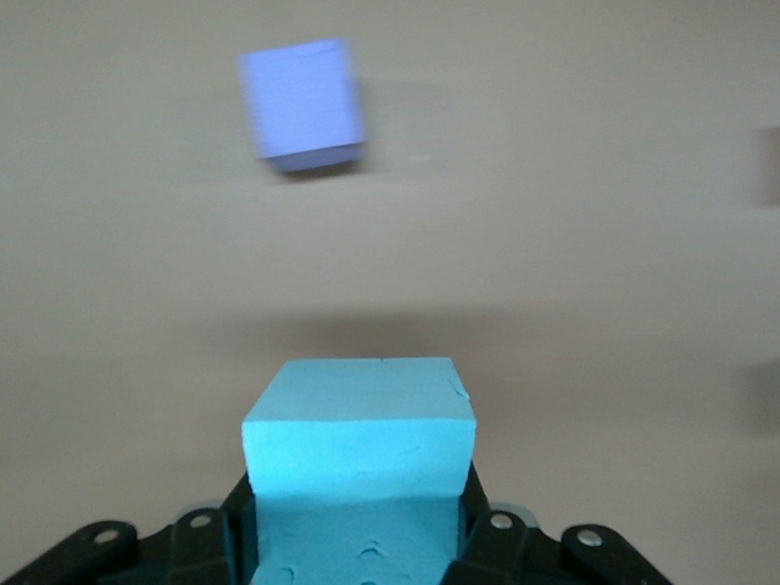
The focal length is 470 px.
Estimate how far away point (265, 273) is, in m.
0.336
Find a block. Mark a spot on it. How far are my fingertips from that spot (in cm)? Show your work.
Where the fingertips would meet: pixel (364, 476), depth ≈ 16.4 cm
Block: pixel (358, 445), depth ≈ 12.4 cm
Forward = object depth − fingertip depth = 12.4 − 16.4 = -4.0 cm
Right of the fingertips ≈ 0.1 cm
Down from the fingertips ≈ -2.3 cm
Total distance = √(forward² + right² + down²) = √((-4.0)² + 0.1² + (-2.3)²) = 4.6 cm
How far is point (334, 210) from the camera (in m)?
0.334
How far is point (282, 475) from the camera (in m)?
0.125
